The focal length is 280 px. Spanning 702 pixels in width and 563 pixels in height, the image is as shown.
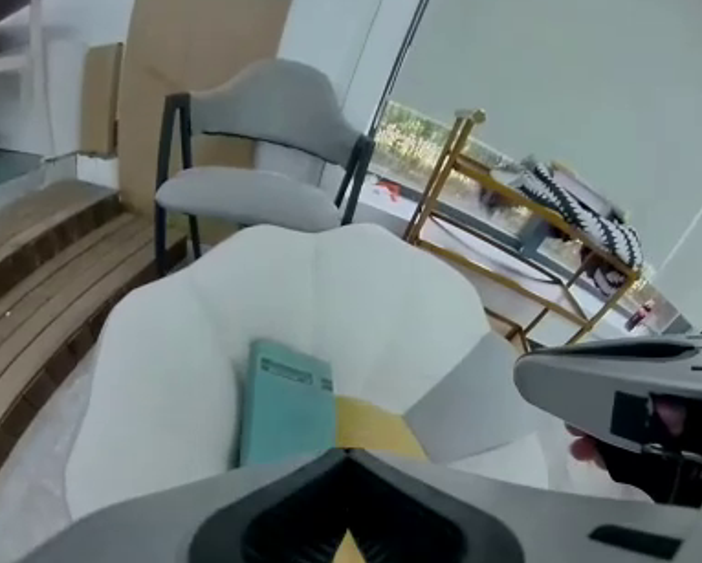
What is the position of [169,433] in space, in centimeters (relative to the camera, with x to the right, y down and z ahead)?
(-23.7, 19.2, 28.6)

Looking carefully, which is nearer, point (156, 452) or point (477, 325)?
point (156, 452)

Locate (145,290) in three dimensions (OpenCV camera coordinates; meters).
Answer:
(-0.305, 0.007, 0.356)

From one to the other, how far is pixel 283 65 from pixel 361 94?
0.860 feet

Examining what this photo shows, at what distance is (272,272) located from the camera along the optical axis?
0.499 m

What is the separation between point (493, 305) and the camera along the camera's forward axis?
1.130 m

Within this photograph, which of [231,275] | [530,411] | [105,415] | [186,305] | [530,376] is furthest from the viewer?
[530,411]

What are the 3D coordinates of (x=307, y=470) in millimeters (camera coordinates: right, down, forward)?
(-15, 63, 80)

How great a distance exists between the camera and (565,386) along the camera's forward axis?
10.1 cm

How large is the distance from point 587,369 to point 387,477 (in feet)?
0.301

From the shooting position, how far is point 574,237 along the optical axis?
611 millimetres

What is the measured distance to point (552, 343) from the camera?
121.1cm

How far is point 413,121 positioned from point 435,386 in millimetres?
1018

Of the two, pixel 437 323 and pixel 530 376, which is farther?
pixel 437 323

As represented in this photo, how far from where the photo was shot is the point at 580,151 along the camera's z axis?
94.4 cm

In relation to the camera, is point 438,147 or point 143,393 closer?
point 143,393

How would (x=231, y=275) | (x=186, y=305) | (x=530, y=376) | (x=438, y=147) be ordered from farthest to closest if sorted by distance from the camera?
(x=438, y=147), (x=231, y=275), (x=186, y=305), (x=530, y=376)

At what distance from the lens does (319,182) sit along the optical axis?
3.221 ft

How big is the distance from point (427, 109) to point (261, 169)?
26.57 inches

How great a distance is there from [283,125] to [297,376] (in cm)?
75.0

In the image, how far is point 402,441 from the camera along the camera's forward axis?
0.540 metres

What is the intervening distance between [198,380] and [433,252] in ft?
2.067

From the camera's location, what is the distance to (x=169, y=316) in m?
0.357
